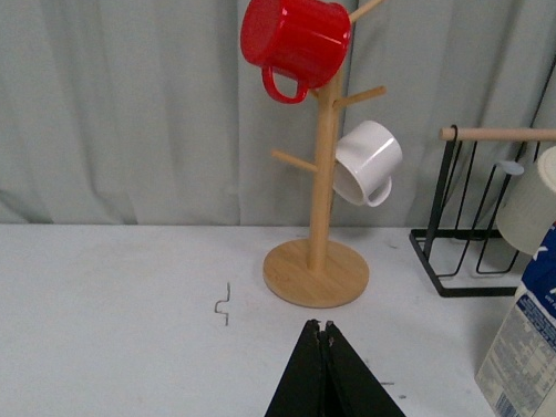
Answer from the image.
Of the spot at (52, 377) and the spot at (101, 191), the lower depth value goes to the spot at (52, 377).
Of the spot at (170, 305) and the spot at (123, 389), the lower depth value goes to the spot at (123, 389).
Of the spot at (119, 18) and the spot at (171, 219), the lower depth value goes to the spot at (119, 18).
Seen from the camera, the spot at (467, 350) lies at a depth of 0.44 metres.
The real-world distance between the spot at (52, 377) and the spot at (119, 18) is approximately 0.36 metres.
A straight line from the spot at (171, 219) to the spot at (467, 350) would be 0.41 metres long.
